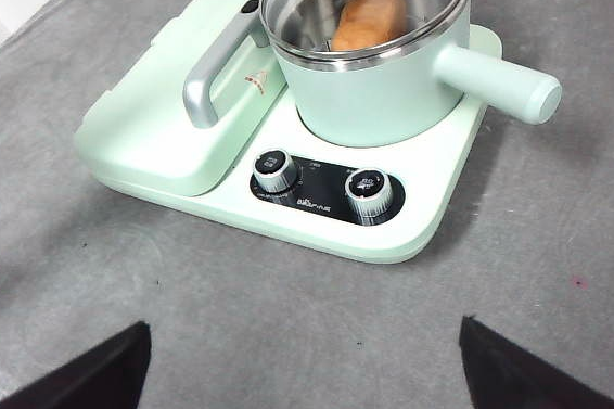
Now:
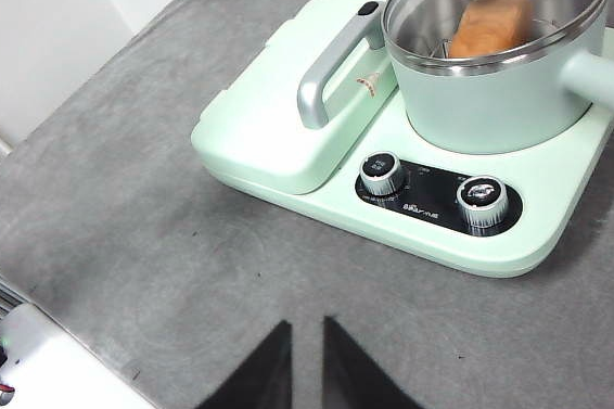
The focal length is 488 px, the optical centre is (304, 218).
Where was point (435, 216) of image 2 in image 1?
[327, 209]
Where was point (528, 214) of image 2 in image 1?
[410, 201]
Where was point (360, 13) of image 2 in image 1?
[243, 11]
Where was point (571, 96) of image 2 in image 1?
[444, 87]
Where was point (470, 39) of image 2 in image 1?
[350, 35]
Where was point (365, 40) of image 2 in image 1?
[250, 38]
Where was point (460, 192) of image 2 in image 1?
[348, 184]
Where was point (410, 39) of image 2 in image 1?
[295, 38]
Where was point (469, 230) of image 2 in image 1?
[359, 220]
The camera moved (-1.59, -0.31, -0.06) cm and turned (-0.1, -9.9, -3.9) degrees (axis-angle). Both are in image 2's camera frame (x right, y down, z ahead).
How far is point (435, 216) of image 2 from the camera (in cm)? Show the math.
Match in image 1: (327, 209)
Lens distortion: small
Without the rotation = (327, 209) rotated by (0.1, 9.9, 3.9) degrees = (414, 212)
Shift in x = 414 − 435 = -21 px
Pixels from centre = 414 − 304 = 110 px
Depth = (focal length × move right − pixels from centre × move ahead) ÷ shift = (488 × (-1.59) − 110 × (-0.06)) ÷ (-21) = (-775.92 − (-6.6)) ÷ (-21) = -769.32 ÷ (-21) = 36.6 cm
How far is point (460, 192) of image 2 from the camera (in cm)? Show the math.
Match in image 1: (348, 184)
Lens distortion: small
Without the rotation = (348, 184) rotated by (0.1, 9.9, 3.9) degrees = (438, 188)
Shift in x = 438 − 460 = -22 px
Pixels from centre = 438 − 304 = 134 px
Depth = (focal length × move right − pixels from centre × move ahead) ÷ shift = (488 × (-1.59) − 134 × (-0.06)) ÷ (-22) = (-775.92 − (-8.04)) ÷ (-22) = -767.88 ÷ (-22) = 34.9 cm
